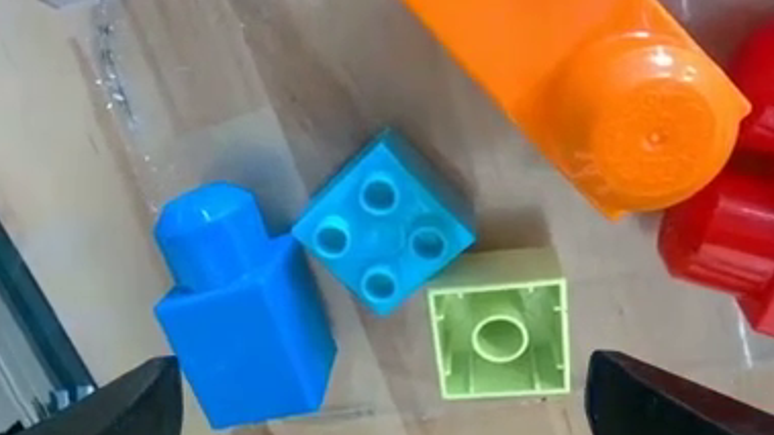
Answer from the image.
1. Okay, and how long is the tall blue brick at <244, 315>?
2.4in
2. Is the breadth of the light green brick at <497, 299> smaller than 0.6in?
nope
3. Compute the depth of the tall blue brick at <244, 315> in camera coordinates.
6.4in
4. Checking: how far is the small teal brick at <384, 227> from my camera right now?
6.3in
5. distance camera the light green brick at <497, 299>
6.4in
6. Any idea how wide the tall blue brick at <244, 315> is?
1.6in
